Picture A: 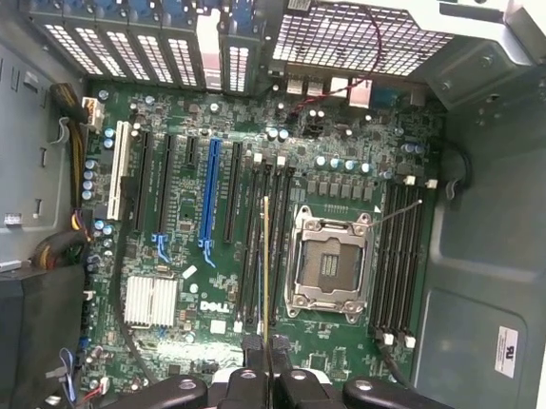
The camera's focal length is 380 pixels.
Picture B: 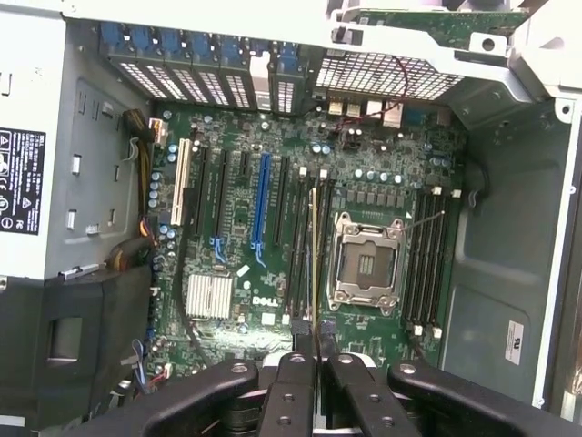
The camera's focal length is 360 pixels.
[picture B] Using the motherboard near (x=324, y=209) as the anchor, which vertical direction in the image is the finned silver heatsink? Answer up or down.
Down
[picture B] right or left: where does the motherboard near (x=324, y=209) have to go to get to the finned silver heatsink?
Left
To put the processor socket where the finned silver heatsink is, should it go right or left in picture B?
Left
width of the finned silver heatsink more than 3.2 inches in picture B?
No
